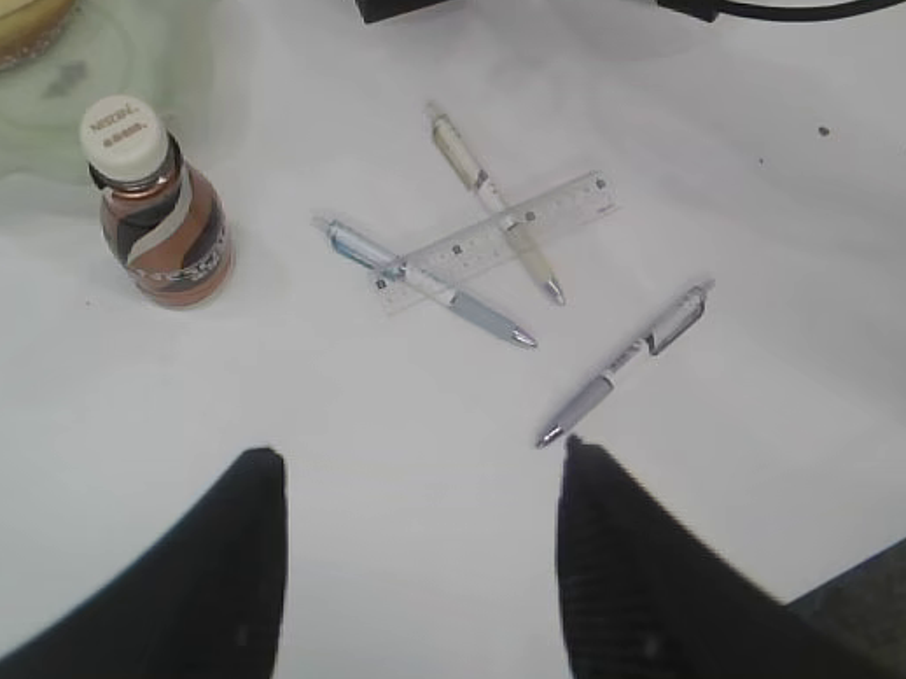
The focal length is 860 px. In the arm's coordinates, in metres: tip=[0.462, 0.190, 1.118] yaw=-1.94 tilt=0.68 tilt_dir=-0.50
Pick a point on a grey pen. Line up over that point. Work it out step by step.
Grey pen: pixel (350, 244)
Spot straight below the gripper: (346, 536)
Error right in the image ≈ -0.002 m
Error up in the image ≈ 0.164 m
Image right, in the arm's axes = (cos(yaw), sin(yaw)) = (cos(-1.94), sin(-1.94)) = (-0.361, -0.933)
Image up, in the arm's axes = (-sin(yaw), cos(yaw)) = (0.933, -0.361)
Move = error right × image right + error up × image up = -0.002 × (-0.361, -0.933) + 0.164 × (0.933, -0.361) = (0.154, -0.057) m
New position = tip + move = (0.462, 0.190) + (0.154, -0.057) = (0.616, 0.133) m
Distance to move = √(0.154² + (-0.057)²) = 0.164 m
Lined up before the move (within 0.02 m)? 0.164 ≥ 0.02, so no
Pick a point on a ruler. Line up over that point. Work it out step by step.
Ruler: pixel (585, 200)
Spot straight below the gripper: (346, 536)
Error right in the image ≈ 0.141 m
Error up in the image ≈ 0.199 m
Image right, in the arm's axes = (cos(yaw), sin(yaw)) = (cos(-1.94), sin(-1.94)) = (-0.361, -0.933)
Image up, in the arm's axes = (-sin(yaw), cos(yaw)) = (0.933, -0.361)
Move = error right × image right + error up × image up = 0.141 × (-0.361, -0.933) + 0.199 × (0.933, -0.361) = (0.135, -0.203) m
New position = tip + move = (0.462, 0.190) + (0.135, -0.203) = (0.597, -0.013) m
Distance to move = √(0.135² + (-0.203)²) = 0.244 m
Lined up before the move (within 0.02 m)? 0.244 ≥ 0.02, so no
